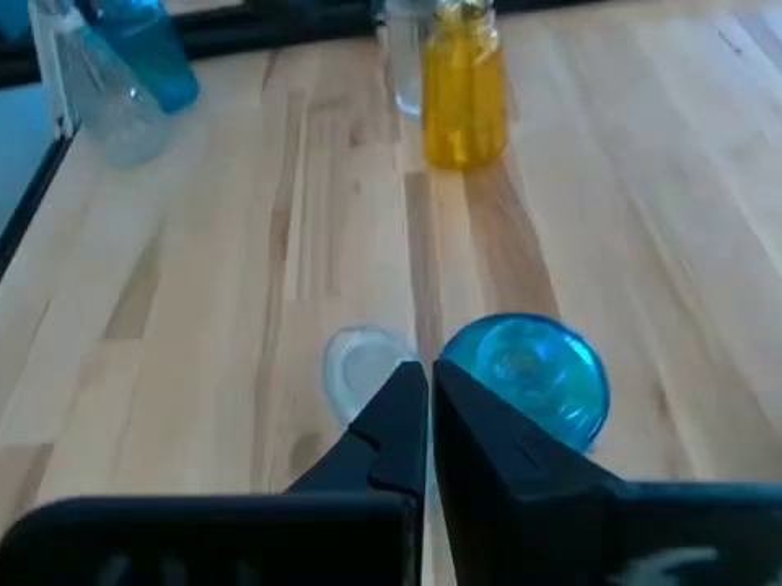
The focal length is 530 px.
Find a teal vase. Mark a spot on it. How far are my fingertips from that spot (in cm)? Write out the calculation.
Where the fingertips would meet: pixel (428, 383), depth: about 10.9 cm
Teal vase: pixel (528, 375), depth: about 20.5 cm
Forward = object depth - fingertip depth = 20.5 - 10.9 = 9.6 cm
Right of the fingertips: about 4.8 cm
Down from the fingertips: about 1.3 cm
Total distance = sqrt(forward^2 + right^2 + down^2) = sqrt(9.6^2 + 4.8^2 + 1.3^2) = 10.8 cm
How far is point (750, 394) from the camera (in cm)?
27.6
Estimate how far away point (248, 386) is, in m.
0.32
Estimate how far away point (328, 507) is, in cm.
3.5
